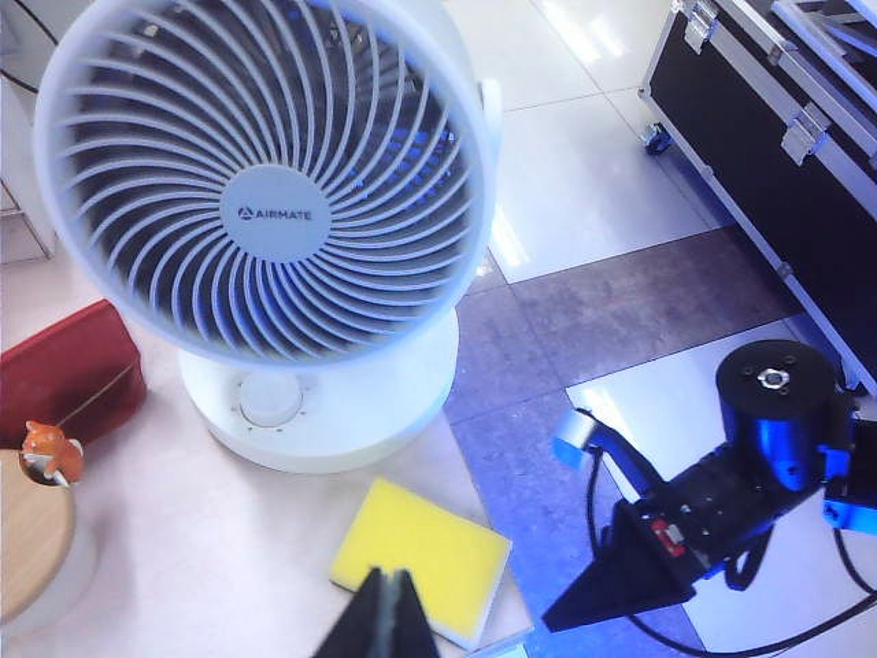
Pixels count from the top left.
Q1. Does the big white fan need to move down or up in the image so that it reaches the yellow cleaning sponge?
A1. Down

Q2. Should the robot move its gripper left or right to get away from the red pouch?
A2. Right

Q3. depth relative to the camera, the red pouch vs the big white fan: farther or closer?
A3. Farther

Q4. To get the red pouch to the big white fan, which way does it have to go in the frame: down or up?
A4. Up

Q5. Quick check: is the hand left or right of the big white fan in the frame?
A5. Right

Q6. in the image, relative to the big white fan, is the yellow cleaning sponge left or right?
A6. Right

Q7. If the robot picked up the yellow cleaning sponge and carried it to the big white fan, would that object end up farther from the camera or closer to it than where it started?
A7. Closer

